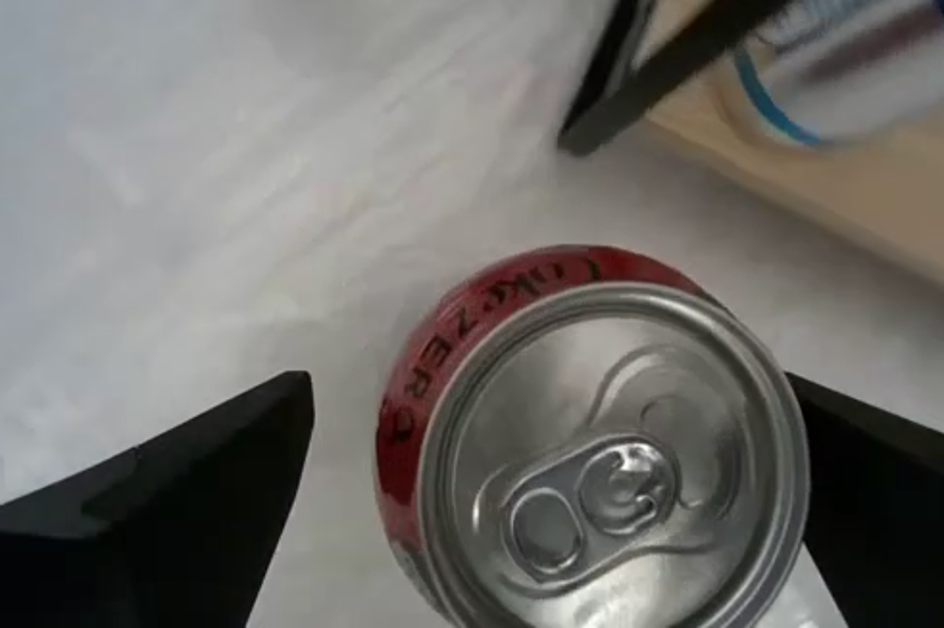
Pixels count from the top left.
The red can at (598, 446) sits 0.03 meters from the gripper's fingertips.
